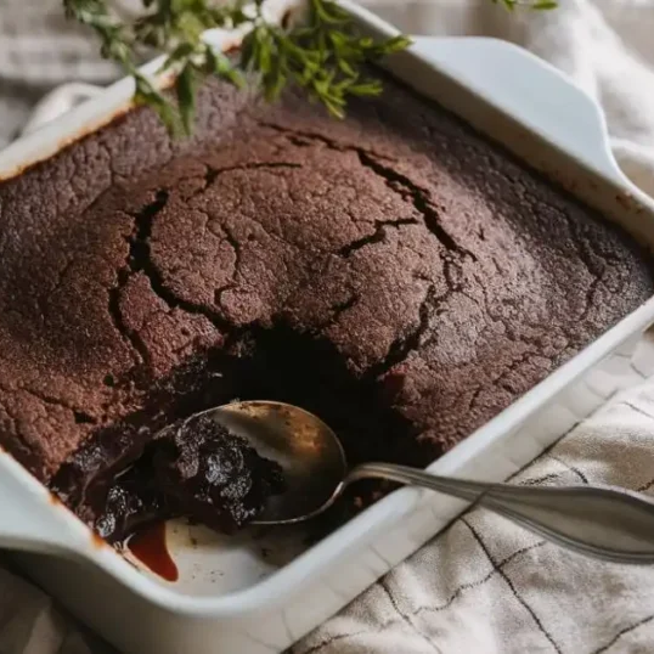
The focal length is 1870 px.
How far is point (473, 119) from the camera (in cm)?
74.1
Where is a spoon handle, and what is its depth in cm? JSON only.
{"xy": [565, 513], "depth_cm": 60.5}
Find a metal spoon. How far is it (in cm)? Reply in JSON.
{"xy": [523, 506], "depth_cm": 61.1}
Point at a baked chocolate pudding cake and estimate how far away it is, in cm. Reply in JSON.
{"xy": [251, 297], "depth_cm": 67.6}
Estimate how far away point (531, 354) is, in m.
0.67
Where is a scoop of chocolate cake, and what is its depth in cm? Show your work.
Location: (213, 474)
Opposite edges: (156, 441), (265, 503)
Size in the image = sqrt((265 - 156)^2 + (503 - 441)^2) = 125 px
Actual size: about 4.5 cm
Distance from the camera = focal length * actual size / size in the image = 1870 * 4.5 / 125 = 67.3 cm
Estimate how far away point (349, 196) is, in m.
0.70
